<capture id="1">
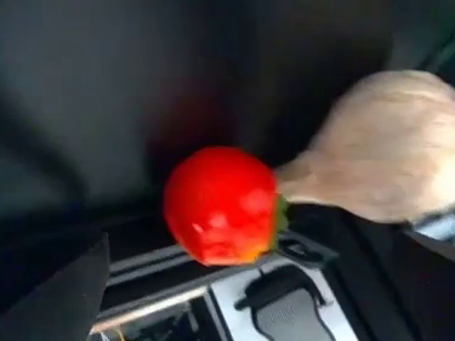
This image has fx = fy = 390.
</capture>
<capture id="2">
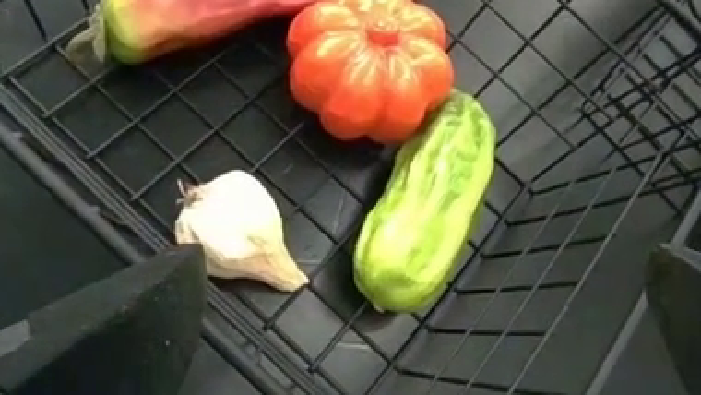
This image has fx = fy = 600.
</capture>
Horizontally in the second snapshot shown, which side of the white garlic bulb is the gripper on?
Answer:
right
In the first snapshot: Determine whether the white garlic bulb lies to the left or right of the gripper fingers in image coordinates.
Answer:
right
